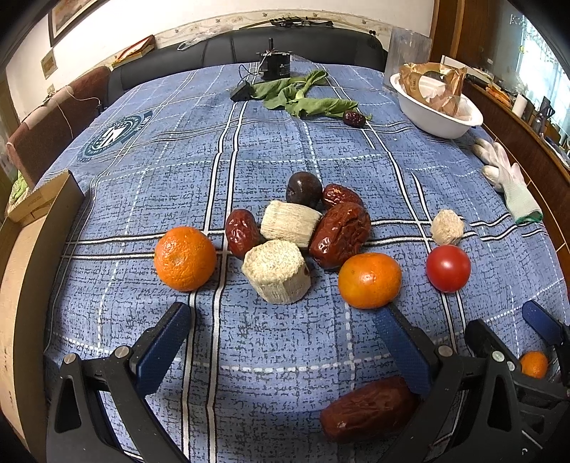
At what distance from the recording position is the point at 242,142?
19.3cm

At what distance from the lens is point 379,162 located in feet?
0.56

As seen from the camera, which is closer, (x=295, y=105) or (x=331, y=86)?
(x=295, y=105)

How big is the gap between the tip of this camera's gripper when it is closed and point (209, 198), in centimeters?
9.0

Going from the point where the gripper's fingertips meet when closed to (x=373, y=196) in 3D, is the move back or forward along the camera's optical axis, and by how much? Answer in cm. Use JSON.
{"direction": "forward", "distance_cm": 2.9}

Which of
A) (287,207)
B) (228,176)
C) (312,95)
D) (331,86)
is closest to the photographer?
(287,207)

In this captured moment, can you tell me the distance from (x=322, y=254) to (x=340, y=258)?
0.01 metres

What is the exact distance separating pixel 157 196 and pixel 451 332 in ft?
0.78

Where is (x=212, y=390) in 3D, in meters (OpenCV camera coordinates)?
(-0.036, 0.076, 0.087)

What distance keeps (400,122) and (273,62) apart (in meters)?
0.25

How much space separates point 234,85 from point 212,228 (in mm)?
324

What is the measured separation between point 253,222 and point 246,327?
59 millimetres

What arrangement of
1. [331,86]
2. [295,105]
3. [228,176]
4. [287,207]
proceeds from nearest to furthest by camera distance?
[287,207], [228,176], [295,105], [331,86]

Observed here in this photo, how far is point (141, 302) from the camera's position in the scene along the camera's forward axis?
0.11 m

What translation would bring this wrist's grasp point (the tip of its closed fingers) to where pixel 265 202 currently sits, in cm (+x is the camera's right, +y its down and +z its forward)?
(-1.3, -6.2, 2.4)

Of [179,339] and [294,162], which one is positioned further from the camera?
[294,162]

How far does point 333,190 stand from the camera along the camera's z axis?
13.9cm

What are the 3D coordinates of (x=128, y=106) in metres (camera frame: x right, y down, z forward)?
(-0.345, -0.295, 0.324)

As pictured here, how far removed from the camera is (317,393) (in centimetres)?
8.7

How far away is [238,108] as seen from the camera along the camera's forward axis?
246 mm

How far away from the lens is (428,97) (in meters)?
0.21

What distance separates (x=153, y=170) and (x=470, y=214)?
0.30 meters

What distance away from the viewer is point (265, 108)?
24.7cm

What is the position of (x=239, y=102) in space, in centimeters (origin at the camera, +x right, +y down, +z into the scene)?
(-6.1, -19.1, 25.9)

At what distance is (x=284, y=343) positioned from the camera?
4.02 inches

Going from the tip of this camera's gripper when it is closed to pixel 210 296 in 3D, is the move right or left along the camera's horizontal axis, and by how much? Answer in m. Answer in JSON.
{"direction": "left", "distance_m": 0.041}

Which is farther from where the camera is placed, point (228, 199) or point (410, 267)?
point (228, 199)
